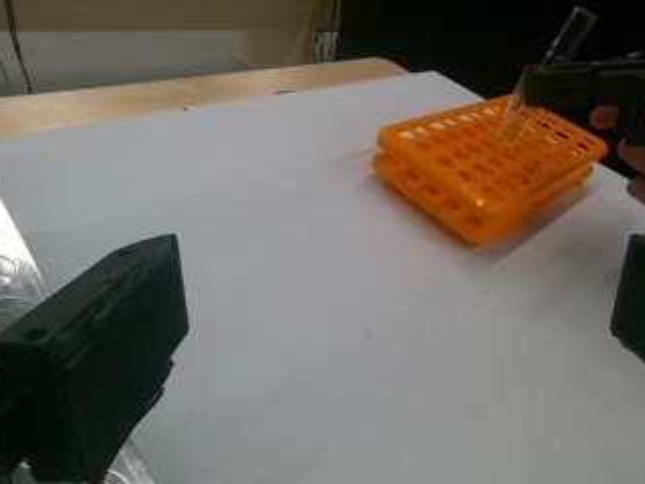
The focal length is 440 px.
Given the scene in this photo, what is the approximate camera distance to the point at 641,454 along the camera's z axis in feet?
0.758

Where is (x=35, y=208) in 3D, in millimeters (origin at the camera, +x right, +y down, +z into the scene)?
(-182, -21, 289)

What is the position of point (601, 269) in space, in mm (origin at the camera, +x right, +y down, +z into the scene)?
(236, 23, 353)

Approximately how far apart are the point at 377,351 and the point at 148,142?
25.4 cm

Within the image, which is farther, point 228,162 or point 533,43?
point 533,43

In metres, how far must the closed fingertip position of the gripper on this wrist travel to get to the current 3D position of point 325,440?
0.137

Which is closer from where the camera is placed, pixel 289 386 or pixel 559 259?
pixel 289 386

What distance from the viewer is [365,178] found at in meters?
0.388

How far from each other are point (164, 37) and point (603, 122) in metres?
2.437

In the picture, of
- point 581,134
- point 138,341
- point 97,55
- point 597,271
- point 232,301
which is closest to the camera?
point 138,341

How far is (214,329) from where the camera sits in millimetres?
245

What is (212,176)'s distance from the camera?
0.348 metres

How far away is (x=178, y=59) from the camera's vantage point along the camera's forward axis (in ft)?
6.967

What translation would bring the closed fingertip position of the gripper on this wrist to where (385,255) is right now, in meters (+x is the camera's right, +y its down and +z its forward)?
(0.029, 0.008, 0.207)

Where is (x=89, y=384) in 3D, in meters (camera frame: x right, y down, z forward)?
(-0.033, 0.020, 0.064)

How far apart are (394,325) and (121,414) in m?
0.214

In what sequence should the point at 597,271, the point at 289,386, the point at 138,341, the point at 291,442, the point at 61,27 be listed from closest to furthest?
1. the point at 138,341
2. the point at 291,442
3. the point at 289,386
4. the point at 597,271
5. the point at 61,27

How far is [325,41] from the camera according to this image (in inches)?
73.25

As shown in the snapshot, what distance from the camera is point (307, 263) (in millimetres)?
297

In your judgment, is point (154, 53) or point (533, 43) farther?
point (154, 53)

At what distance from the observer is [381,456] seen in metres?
0.208

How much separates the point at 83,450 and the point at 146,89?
18.94 inches

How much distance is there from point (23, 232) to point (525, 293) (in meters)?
0.333

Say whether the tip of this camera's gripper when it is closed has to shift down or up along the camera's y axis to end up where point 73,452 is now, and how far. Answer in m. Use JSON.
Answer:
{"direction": "down", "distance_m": 0.026}

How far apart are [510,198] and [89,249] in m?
0.286

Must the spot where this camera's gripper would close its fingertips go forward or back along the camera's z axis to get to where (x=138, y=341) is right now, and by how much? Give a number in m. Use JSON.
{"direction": "back", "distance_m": 0.036}

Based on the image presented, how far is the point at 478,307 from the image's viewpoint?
29.4cm
